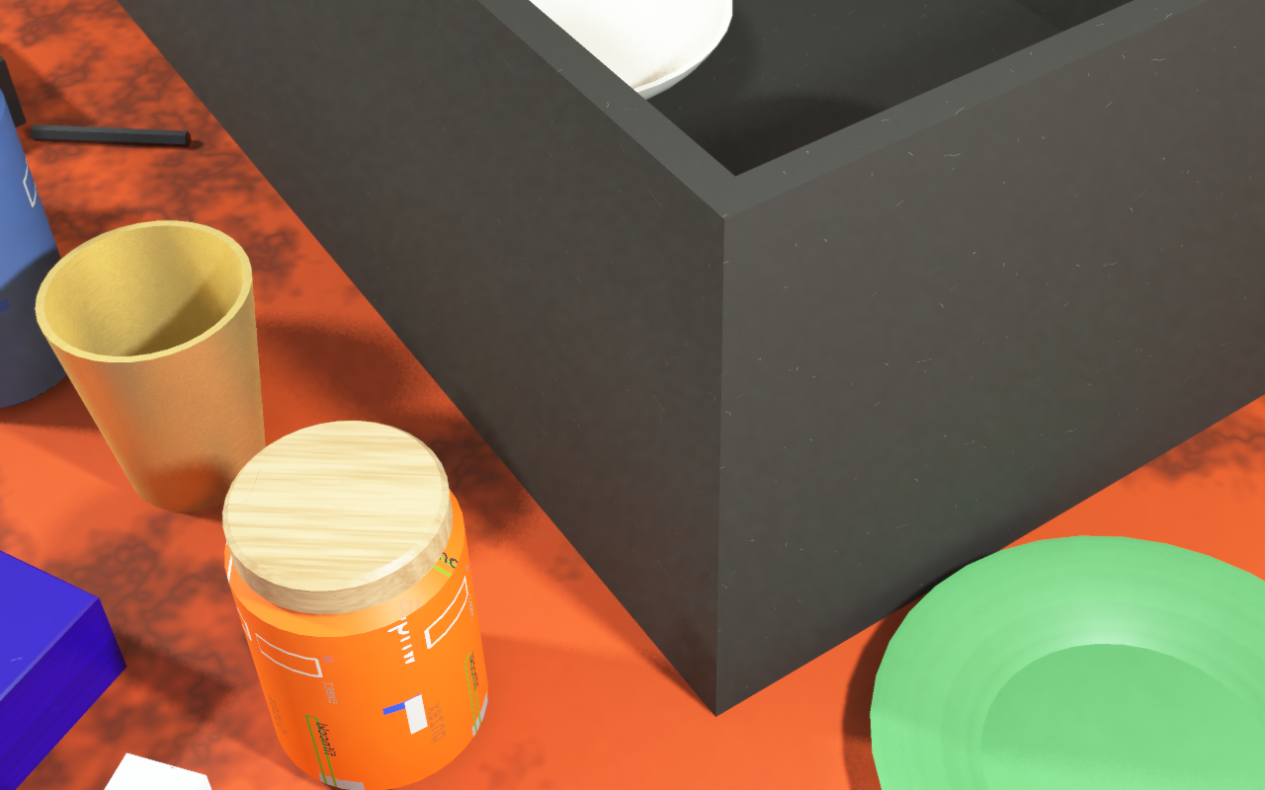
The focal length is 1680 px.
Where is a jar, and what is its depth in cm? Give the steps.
Pixel: (358, 602)
Edge pixels: (243, 623), (472, 588)
Size in the image = √((472 − 243)² + (623 − 588)²) = 232 px
Actual size ≈ 7.0 cm
Distance = focal length × actual size / size in the image = 1680 × 7.0 / 232 = 50.7 cm
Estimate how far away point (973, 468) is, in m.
0.574
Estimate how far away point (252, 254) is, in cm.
75.6
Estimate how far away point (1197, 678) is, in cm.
57.7
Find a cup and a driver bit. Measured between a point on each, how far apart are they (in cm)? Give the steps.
Cup: pixel (176, 393), depth ≈ 59.3 cm
Driver bit: pixel (111, 135), depth ≈ 81.2 cm
Gap in the image plane ≈ 15.5 cm
Depth gap = 81.2 − 59.3 = 21.9 cm
Distance = √(gap in the image plane² + depth gap²) = √(15.5² + 21.9²) = 26.8 cm
